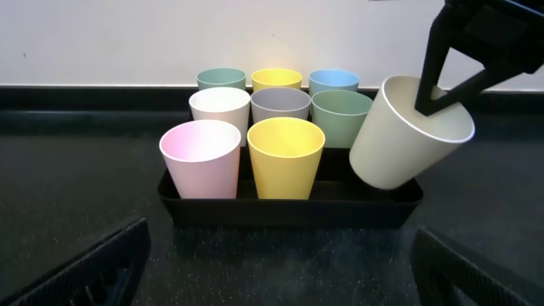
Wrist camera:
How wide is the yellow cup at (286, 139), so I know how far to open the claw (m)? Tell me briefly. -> Around 0.062 m across.
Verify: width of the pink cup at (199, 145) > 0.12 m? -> No
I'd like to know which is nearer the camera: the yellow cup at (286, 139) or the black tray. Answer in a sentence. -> The black tray is closer to the camera.
